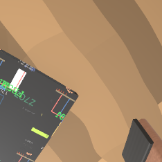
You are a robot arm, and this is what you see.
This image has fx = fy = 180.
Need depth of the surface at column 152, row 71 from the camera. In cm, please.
22.8
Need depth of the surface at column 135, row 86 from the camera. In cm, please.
22.7
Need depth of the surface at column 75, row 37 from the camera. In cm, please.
20.0
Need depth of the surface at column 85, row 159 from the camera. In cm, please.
23.5
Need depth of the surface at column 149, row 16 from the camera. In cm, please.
21.3
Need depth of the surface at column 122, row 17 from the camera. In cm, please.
20.7
